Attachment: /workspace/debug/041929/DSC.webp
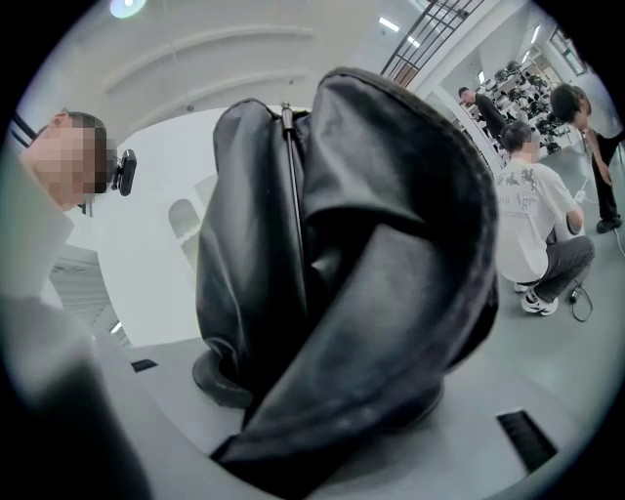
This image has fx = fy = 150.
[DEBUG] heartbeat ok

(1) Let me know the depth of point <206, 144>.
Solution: 0.951 meters
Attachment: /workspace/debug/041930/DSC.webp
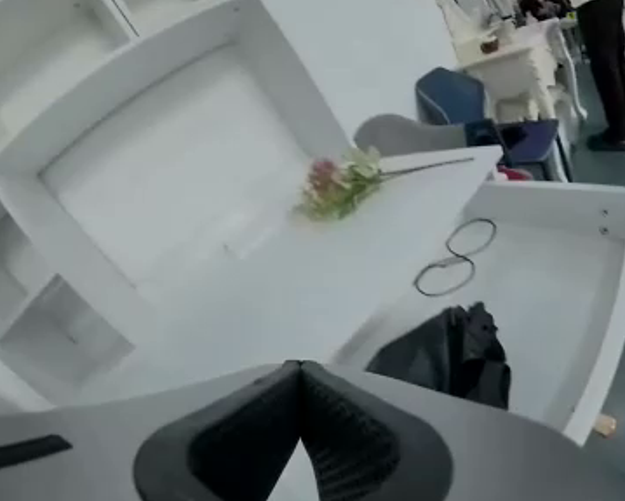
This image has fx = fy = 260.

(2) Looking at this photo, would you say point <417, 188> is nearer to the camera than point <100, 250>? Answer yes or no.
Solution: Yes
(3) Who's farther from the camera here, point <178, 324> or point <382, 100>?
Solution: Point <382, 100>
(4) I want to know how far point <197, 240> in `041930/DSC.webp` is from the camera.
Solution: 0.746 meters
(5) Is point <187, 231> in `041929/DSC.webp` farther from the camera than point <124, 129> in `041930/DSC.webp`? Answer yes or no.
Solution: Yes
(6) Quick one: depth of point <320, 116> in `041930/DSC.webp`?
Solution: 0.660 meters
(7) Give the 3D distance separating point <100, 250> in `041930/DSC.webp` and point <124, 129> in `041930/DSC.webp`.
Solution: 0.349 meters
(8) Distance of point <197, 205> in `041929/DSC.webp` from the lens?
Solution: 0.738 meters
